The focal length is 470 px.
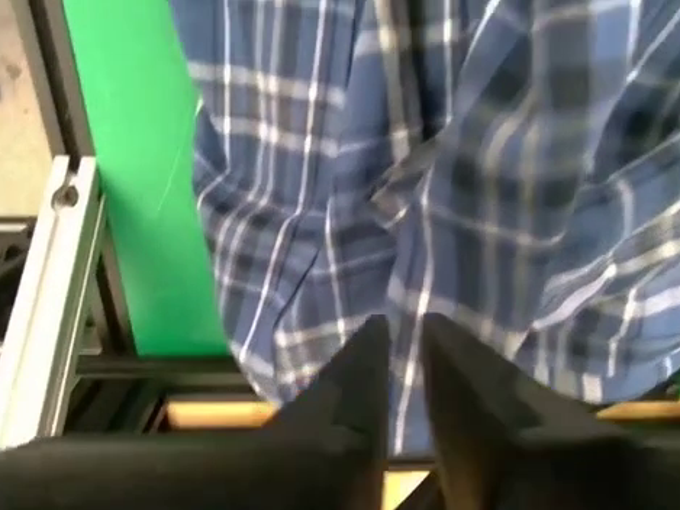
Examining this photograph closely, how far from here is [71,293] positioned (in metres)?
0.20

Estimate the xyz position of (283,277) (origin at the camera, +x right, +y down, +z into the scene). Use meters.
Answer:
(-0.021, 0.008, 0.177)

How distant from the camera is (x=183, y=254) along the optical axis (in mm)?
237

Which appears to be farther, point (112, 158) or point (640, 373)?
point (112, 158)

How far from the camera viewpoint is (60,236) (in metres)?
0.20

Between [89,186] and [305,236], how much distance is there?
0.11 metres

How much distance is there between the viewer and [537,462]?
2.14 inches

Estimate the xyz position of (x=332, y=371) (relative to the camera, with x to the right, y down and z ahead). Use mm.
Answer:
(-1, 18, 72)

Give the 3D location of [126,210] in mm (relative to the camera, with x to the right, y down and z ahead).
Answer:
(-101, -21, 228)

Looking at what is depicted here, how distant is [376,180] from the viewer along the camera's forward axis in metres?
0.14

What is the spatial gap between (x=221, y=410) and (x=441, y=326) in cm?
20.6

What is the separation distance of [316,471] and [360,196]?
113mm

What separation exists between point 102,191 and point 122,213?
13 mm

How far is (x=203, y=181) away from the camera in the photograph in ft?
0.61

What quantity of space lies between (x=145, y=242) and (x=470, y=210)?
6.93 inches

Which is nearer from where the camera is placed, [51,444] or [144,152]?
[51,444]

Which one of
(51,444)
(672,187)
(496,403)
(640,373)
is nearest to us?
(51,444)

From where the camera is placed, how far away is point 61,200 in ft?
0.70

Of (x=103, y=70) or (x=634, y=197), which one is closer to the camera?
(x=634, y=197)

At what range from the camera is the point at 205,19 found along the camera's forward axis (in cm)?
16.8

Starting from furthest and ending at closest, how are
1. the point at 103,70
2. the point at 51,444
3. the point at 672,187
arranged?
the point at 103,70, the point at 672,187, the point at 51,444

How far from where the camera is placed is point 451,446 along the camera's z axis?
0.284 ft

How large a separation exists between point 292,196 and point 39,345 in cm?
11.3
